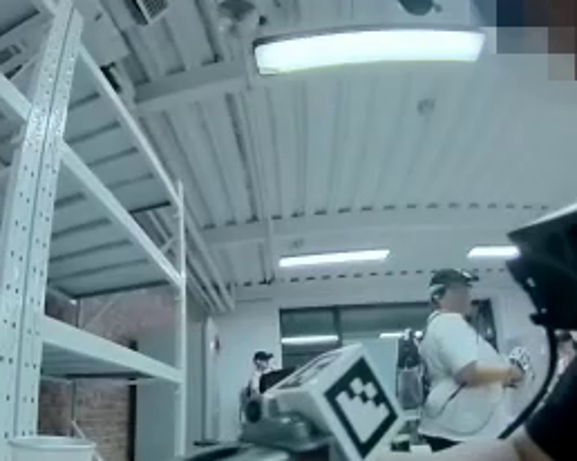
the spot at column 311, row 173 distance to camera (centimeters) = 323.0
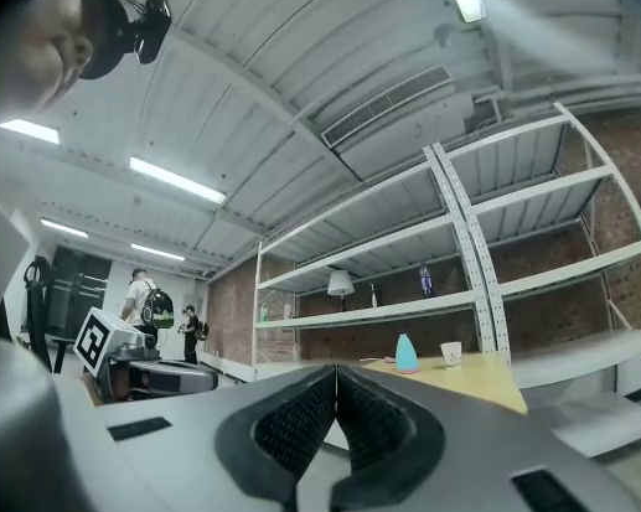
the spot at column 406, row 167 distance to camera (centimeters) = 174.0
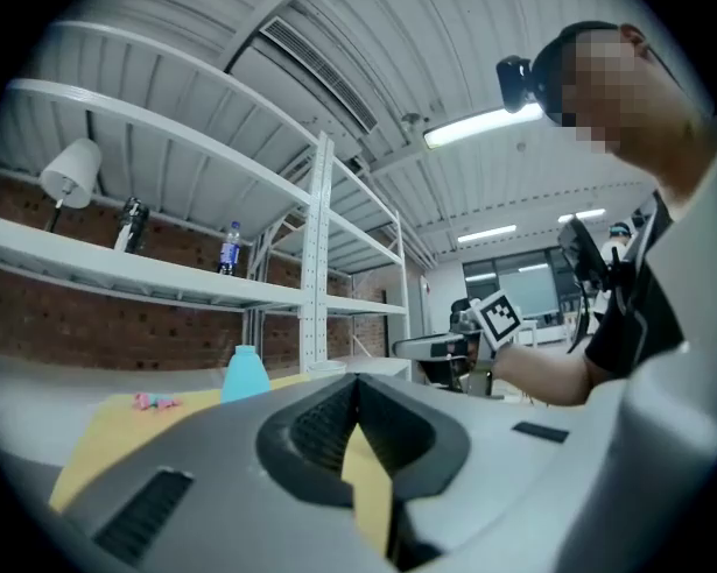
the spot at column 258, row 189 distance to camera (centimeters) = 59.7
